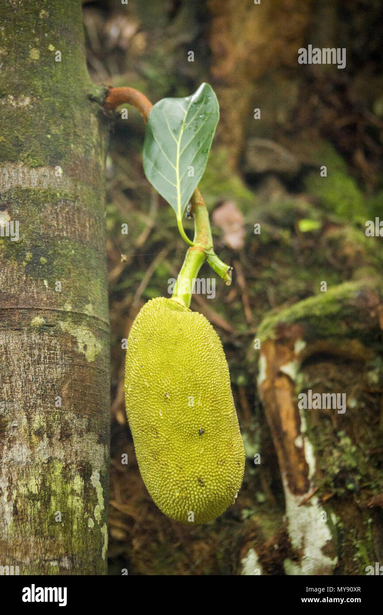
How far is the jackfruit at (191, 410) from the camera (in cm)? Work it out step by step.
Edges: (159, 298), (204, 523)
Real span ~ 21.4 cm
Span in the image = sqrt((204 - 159)**2 + (523 - 298)**2) = 229 px
Focal length ~ 1230 px
Depth = focal length * real span / span in the image = 1230 * 21.4 / 229 = 114.9 cm
